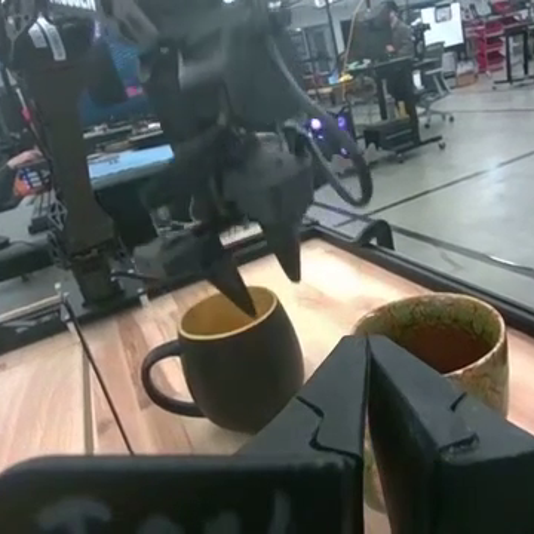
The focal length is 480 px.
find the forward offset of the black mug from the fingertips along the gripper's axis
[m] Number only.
0.236

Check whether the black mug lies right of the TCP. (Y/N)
N.

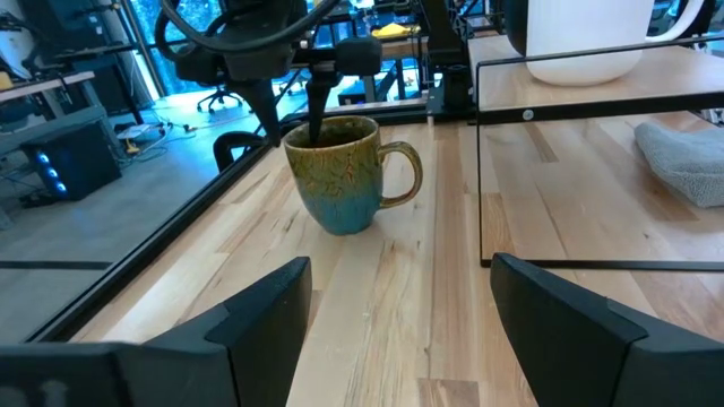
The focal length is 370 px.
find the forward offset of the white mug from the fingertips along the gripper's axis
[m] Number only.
0.210

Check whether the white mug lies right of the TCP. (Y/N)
Y.

